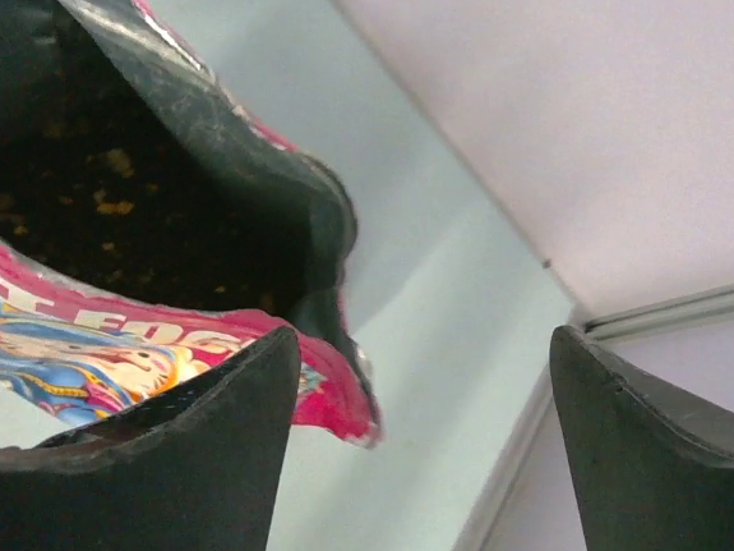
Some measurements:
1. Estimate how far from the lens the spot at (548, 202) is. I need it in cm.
69.6 cm
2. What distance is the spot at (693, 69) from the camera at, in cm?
49.9 cm
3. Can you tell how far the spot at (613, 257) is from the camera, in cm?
69.1 cm
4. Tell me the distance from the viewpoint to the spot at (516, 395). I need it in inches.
25.6 in
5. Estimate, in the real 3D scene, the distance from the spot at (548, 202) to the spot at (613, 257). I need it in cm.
11.2 cm
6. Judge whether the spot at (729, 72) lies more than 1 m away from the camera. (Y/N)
N
